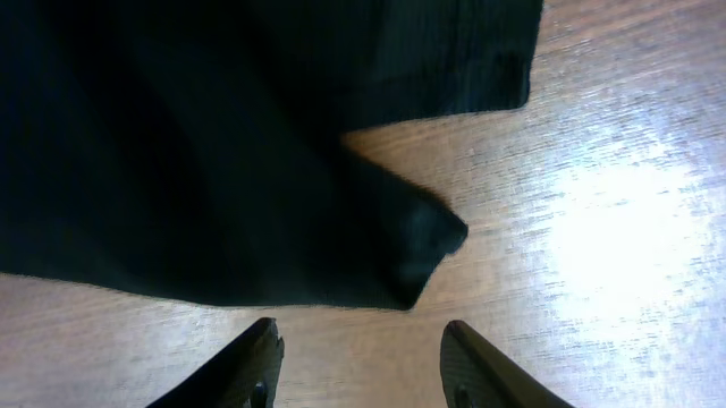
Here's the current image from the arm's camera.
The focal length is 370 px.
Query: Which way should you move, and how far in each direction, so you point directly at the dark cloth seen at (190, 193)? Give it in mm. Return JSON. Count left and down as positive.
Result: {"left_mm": 47, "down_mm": -31}
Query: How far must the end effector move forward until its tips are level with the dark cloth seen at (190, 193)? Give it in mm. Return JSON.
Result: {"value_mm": 22}
